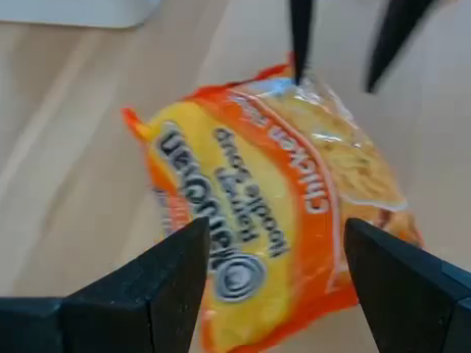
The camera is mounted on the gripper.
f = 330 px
Input: Robot, is the packet located at 266,163 under 11 centimetres from your finger tips? Reply YES or NO.
Output: YES
